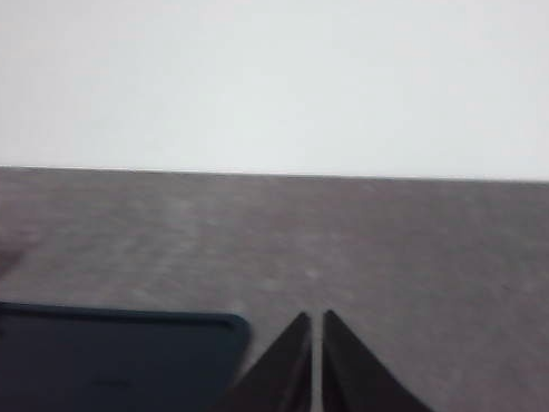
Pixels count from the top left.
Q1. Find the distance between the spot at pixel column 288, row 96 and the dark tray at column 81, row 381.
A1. approximately 0.450 metres

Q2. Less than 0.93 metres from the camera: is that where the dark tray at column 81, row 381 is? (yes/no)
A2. yes

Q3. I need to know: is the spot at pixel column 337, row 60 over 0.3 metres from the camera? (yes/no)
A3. yes

